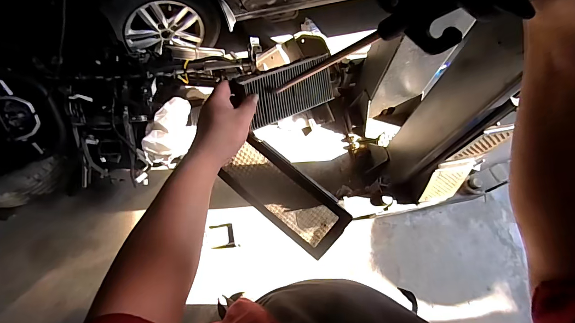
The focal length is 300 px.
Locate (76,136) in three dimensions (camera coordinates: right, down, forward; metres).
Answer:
(-0.889, -0.107, 1.285)

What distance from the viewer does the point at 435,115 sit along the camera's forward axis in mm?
1024

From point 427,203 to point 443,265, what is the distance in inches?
14.45

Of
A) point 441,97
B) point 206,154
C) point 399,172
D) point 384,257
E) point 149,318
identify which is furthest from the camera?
point 384,257

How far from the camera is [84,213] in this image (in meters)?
1.49

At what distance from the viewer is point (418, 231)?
150.5cm

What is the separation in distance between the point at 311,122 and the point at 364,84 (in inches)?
13.38

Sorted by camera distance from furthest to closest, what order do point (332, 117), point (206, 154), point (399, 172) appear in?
point (332, 117) > point (399, 172) > point (206, 154)

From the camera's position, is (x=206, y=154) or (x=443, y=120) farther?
(x=443, y=120)

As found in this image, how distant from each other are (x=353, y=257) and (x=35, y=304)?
150.2cm

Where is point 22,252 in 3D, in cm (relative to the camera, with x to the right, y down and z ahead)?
(-128.6, 44.3, 147.8)

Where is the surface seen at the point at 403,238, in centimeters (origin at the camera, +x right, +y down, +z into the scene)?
(57.4, 38.2, 150.1)

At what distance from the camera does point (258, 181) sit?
0.47 m

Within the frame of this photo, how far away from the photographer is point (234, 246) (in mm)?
1387

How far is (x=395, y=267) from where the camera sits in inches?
56.69

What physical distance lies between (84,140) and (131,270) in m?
1.20

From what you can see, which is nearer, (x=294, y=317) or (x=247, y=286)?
(x=294, y=317)

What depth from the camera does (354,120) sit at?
1677 mm

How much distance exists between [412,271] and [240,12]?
153.0 centimetres

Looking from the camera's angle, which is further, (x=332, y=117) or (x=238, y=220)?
(x=332, y=117)

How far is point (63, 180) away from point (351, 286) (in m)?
1.55

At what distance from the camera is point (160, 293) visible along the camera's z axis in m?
0.33

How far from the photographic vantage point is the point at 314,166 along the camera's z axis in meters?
1.60
